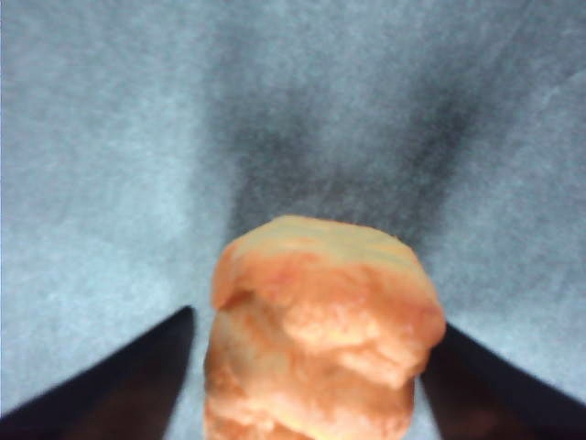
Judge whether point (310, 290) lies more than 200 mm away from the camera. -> no
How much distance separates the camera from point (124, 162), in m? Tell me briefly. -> From the viewpoint of this photo, point (124, 162) is 0.124 m away.
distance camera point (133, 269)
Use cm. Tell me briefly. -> The camera is separated from point (133, 269) by 13.7 cm.
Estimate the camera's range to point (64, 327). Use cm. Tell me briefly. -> Point (64, 327) appears at a camera distance of 14.8 cm.
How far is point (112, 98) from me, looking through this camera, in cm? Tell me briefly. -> In this image, the depth of point (112, 98) is roughly 11.9 cm.
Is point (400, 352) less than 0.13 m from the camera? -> yes
